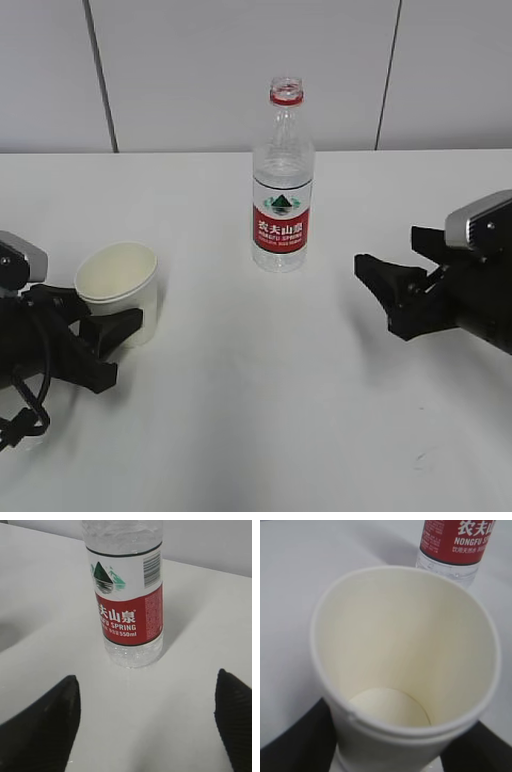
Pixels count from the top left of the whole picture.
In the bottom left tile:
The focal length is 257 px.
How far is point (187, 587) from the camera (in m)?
0.413
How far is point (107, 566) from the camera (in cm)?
20.7
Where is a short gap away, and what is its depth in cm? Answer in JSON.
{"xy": [146, 698], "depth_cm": 24.7}
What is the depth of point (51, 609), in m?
0.381
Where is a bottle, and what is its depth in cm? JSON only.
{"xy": [126, 599], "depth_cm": 22.3}
